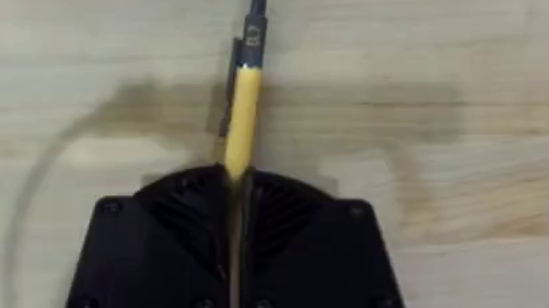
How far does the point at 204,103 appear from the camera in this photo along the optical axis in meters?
0.219

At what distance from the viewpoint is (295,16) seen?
0.740 feet

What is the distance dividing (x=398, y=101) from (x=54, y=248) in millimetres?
168

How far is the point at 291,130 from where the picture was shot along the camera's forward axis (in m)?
0.224

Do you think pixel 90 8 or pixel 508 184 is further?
pixel 508 184

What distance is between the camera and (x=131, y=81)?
21.6 centimetres

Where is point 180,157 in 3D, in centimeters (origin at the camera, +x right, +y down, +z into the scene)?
(-4.3, 0.1, 21.7)

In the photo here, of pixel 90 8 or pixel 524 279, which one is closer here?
pixel 90 8

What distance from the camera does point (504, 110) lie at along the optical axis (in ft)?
0.774

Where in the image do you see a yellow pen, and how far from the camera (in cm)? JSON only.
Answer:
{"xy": [244, 89], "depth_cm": 19.7}

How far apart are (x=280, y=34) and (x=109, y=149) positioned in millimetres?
94

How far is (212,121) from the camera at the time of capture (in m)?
0.219

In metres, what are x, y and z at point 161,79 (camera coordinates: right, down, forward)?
(-0.051, -0.034, 0.217)

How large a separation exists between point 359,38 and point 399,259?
0.102m

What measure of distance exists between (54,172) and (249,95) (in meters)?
0.094

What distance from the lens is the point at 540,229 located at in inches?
9.30

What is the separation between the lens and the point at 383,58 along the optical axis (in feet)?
0.754

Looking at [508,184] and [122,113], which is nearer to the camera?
[122,113]
